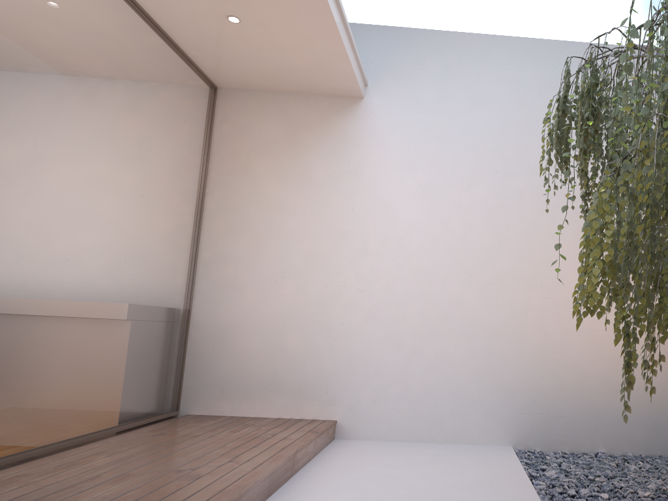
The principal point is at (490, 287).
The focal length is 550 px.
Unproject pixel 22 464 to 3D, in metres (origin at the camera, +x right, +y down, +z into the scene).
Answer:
(-2.13, 0.81, 2.53)

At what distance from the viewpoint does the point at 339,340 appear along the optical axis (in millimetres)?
4093

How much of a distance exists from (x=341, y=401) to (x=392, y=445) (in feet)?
1.68

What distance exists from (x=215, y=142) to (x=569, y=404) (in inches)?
133

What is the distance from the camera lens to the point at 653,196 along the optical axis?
1.38 meters

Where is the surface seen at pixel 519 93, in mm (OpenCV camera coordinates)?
(218, -1536, 4344)

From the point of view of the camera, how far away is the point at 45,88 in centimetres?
251

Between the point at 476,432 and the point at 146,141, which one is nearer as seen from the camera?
the point at 146,141

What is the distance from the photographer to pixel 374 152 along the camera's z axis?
4.23m

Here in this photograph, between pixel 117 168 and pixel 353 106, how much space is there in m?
1.72

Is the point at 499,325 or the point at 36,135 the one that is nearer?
the point at 36,135

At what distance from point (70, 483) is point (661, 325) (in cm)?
235

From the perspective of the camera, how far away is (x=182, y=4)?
10.3 ft

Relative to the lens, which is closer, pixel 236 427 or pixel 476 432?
pixel 236 427

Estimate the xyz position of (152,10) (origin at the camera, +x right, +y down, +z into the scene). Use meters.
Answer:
(-1.99, -1.62, 3.20)

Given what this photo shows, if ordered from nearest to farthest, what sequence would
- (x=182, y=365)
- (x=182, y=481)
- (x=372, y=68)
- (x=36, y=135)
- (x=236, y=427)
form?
1. (x=182, y=481)
2. (x=36, y=135)
3. (x=236, y=427)
4. (x=182, y=365)
5. (x=372, y=68)

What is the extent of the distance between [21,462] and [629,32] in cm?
312

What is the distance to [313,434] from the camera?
11.4ft

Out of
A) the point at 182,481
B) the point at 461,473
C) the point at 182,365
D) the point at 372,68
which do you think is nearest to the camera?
the point at 182,481

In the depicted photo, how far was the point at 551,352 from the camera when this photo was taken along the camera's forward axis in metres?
4.19

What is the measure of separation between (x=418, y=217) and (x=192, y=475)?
237cm

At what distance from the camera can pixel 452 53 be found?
4.34m

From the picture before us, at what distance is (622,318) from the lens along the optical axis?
4.95 feet
